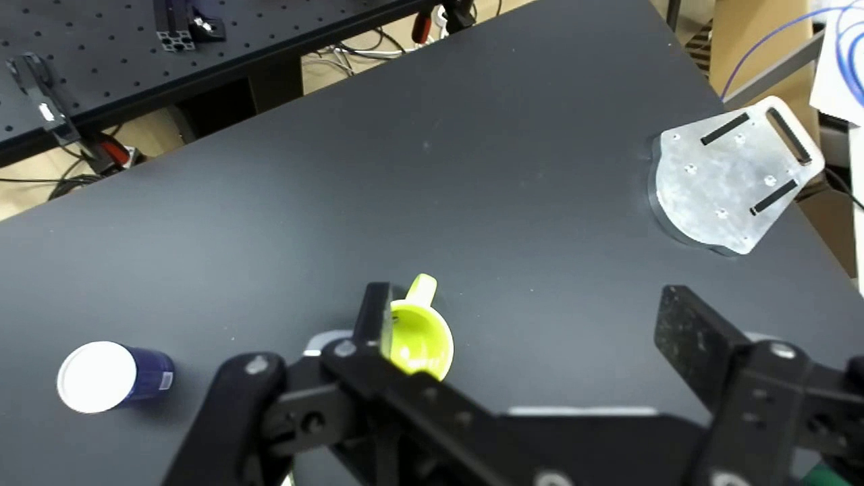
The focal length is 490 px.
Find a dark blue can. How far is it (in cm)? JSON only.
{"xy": [115, 376], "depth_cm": 37.6}
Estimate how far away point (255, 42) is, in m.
0.553
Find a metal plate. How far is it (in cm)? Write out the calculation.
Location: (729, 176)
Opposite edges: (680, 126), (780, 214)
Apparent size = sqrt((780 - 680)^2 + (214 - 126)^2) = 133 px
Real size ≈ 17.9 cm
Depth = focal length * real size / apparent size = 490 * 17.9 / 133 = 65.9 cm
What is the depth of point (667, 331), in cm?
15.5
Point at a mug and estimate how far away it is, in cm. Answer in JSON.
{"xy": [432, 341], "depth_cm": 49.3}
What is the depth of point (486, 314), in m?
0.560
